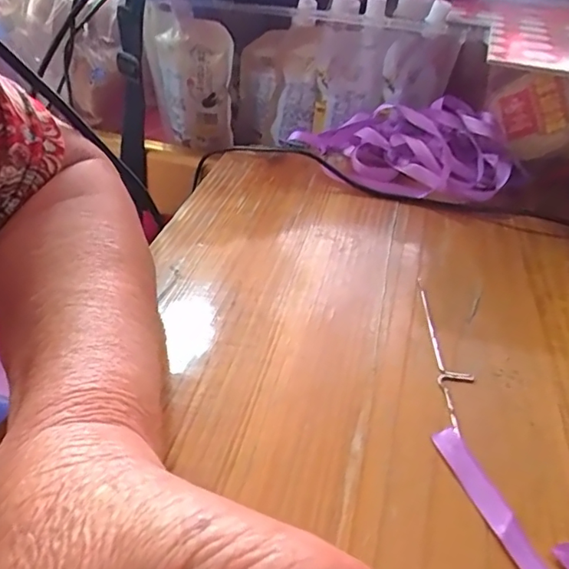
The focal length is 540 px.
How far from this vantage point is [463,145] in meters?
0.445

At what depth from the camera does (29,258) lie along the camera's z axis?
8.31 inches

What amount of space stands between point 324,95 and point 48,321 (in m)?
0.375

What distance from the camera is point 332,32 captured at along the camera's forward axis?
0.471m

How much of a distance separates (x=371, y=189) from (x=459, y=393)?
189mm

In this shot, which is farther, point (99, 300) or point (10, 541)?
point (99, 300)

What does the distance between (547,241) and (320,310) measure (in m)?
0.175

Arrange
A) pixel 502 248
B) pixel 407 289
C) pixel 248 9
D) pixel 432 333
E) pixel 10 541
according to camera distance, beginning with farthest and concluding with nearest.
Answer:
pixel 248 9
pixel 502 248
pixel 407 289
pixel 432 333
pixel 10 541

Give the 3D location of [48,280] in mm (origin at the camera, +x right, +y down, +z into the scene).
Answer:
(-84, -2, 193)

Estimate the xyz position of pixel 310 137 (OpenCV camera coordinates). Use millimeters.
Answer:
(22, -124, 456)

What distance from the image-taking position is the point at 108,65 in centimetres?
53.7

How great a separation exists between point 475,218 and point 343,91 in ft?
0.583

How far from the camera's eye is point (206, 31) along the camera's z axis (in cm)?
46.9

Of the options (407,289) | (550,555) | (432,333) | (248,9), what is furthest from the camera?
(248,9)

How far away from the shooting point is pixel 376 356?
0.255 m

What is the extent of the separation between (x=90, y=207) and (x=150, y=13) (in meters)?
0.325

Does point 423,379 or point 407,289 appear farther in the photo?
point 407,289

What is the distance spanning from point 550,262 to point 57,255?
0.925 feet

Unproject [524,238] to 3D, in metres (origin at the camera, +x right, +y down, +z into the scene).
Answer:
(0.157, -0.030, 0.354)

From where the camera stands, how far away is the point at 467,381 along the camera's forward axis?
243 millimetres

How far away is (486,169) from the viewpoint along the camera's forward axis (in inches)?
16.19

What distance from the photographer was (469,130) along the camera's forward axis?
428mm
